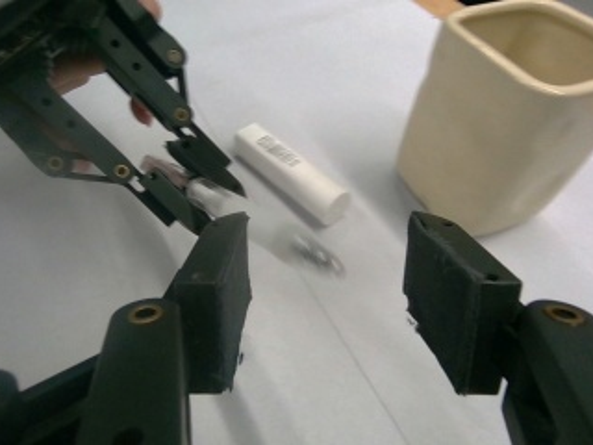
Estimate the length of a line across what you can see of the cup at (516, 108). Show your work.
Physical size ≈ 10.3 cm
Endpoints: (438, 34), (578, 167)
Size in pixels = sqrt((578 - 438)^2 + (167 - 34)^2) = 193 px
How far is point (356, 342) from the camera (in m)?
0.203
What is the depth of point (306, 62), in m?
0.370
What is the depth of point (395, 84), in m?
0.356
